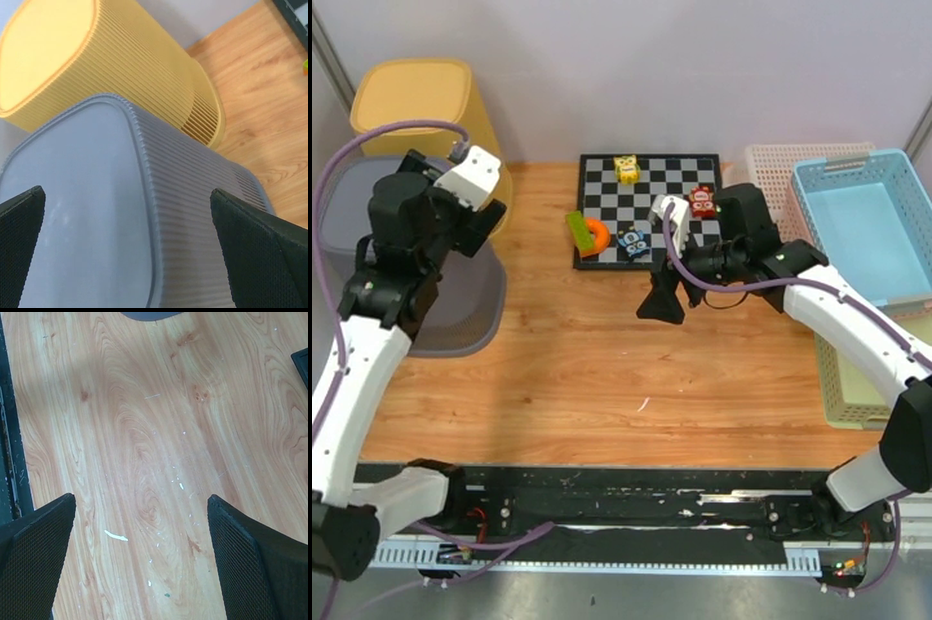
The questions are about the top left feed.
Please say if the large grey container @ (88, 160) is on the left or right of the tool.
left
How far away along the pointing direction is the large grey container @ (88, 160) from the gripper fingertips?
5.8 cm
